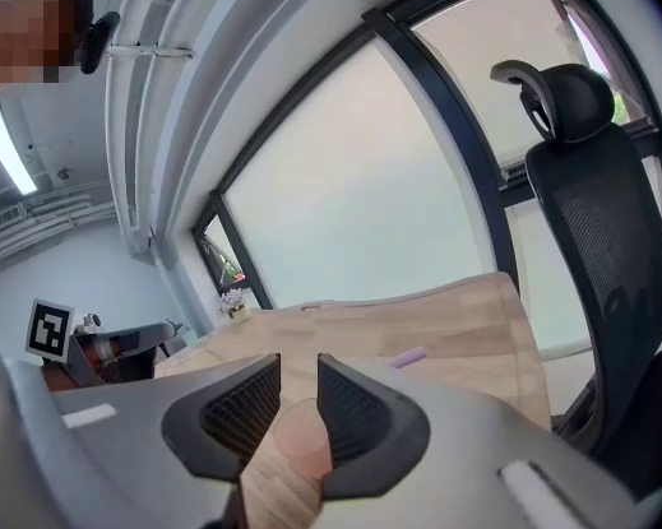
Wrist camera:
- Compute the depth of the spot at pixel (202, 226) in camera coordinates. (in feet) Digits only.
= 6
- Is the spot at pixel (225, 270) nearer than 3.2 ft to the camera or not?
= Nope.
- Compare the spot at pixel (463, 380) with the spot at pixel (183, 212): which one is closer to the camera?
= spot at pixel (463, 380)
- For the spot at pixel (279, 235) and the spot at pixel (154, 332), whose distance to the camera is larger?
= spot at pixel (279, 235)
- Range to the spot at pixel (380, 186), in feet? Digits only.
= 3
